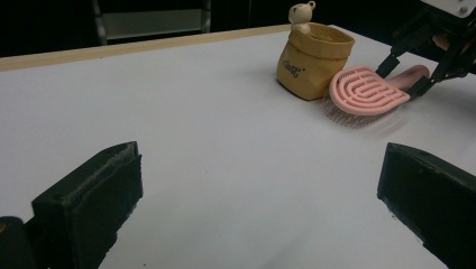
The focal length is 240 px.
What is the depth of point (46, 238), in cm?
5.3
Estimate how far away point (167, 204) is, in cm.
17.7
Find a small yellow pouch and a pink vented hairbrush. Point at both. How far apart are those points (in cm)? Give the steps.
Small yellow pouch: at (311, 62), depth ~ 28.6 cm
Pink vented hairbrush: at (364, 89), depth ~ 29.4 cm
Difference across the image ~ 7.3 cm
Depth difference = 29.4 - 28.6 = 0.8 cm
Straight-line distance = sqrt(difference across the image**2 + depth difference**2) = sqrt(7.3**2 + 0.8**2) = 7.3 cm
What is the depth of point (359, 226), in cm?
18.3
